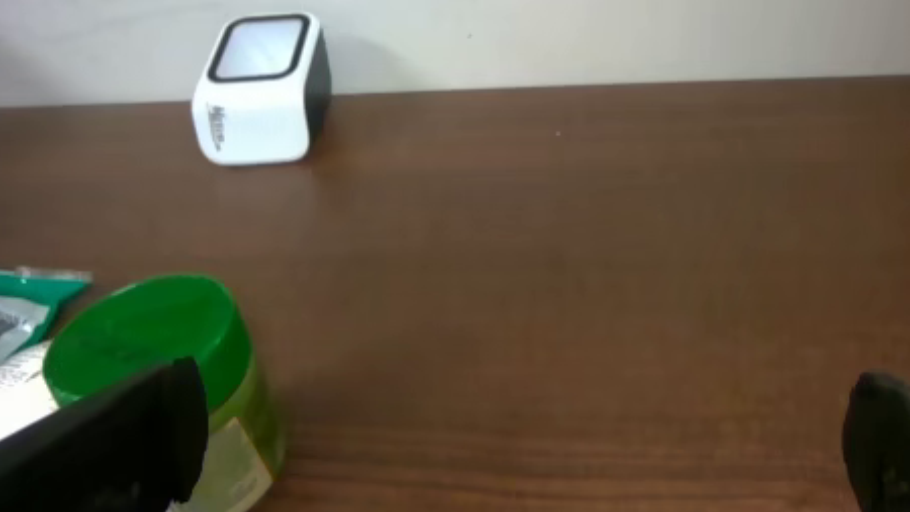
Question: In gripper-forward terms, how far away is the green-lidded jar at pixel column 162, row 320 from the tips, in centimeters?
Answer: about 12.6 centimeters

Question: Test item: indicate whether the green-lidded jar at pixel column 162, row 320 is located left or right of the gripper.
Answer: left

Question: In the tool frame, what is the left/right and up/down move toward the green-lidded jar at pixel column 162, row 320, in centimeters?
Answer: left 13.1 centimeters and down 8.4 centimeters

